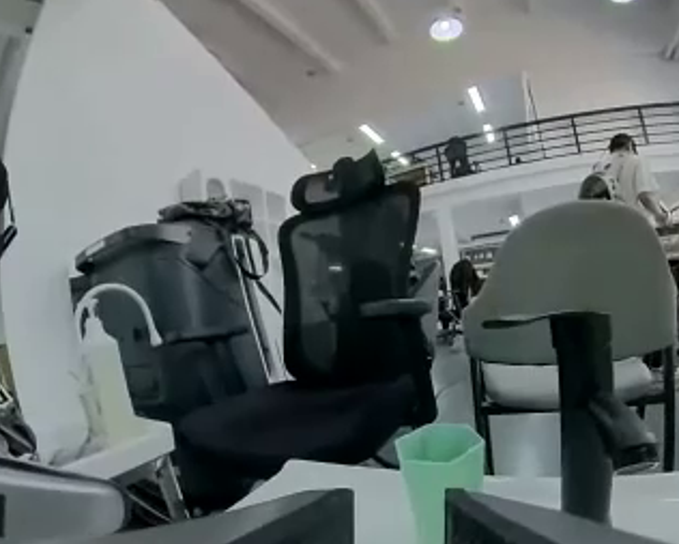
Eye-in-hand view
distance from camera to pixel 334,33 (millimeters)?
5125 mm

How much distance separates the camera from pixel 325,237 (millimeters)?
1066 mm

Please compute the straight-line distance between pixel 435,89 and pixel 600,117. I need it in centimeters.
280.7 cm

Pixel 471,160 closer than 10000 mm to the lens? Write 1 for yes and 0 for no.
1

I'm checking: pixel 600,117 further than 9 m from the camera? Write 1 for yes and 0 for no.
0

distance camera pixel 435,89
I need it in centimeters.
520.6 cm

